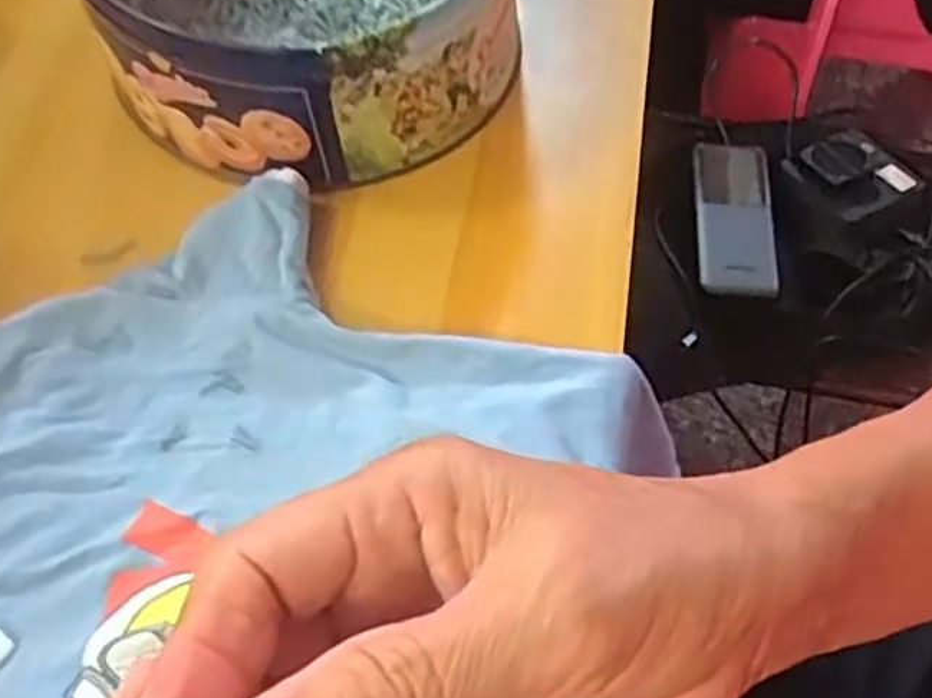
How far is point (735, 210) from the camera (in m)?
0.637
